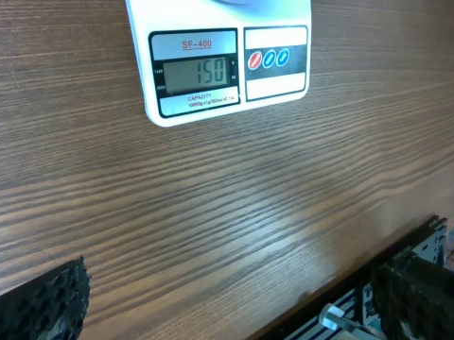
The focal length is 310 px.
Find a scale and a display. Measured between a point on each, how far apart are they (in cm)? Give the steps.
Scale: pixel (223, 50), depth ≈ 21.9 cm
Display: pixel (200, 74), depth ≈ 21.5 cm
Difference across the image ≈ 2.4 cm
Depth difference = 21.9 - 21.5 = 0.4 cm
Distance = √(difference across the image² + depth difference²) = √(2.4² + 0.4²) = 2.4 cm
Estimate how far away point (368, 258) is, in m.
0.433
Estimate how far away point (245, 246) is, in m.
0.296
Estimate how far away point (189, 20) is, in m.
0.199
